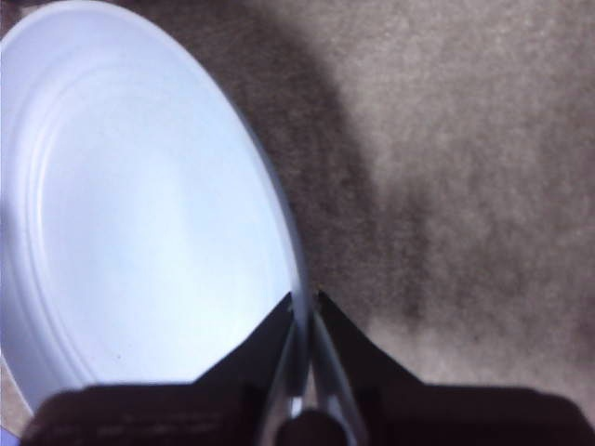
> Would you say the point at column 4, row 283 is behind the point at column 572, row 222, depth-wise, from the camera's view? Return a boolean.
true
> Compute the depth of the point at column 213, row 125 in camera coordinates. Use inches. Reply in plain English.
In camera coordinates, the point at column 213, row 125 has a depth of 6 in.
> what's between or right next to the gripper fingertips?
The rim of a white plate is at the gripper fingertips.
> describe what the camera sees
A white plate is seen close up at the gripper's fingertips, tilted in front of a grayish-brown, fabric-like surface.
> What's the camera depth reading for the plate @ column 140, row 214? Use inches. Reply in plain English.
The z-distance from the camera to the plate @ column 140, row 214 is 7 in.
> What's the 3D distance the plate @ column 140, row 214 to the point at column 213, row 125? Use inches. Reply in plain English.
The distance of the plate @ column 140, row 214 from the point at column 213, row 125 is about 2 in.
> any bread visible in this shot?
No, there's no bread in view.
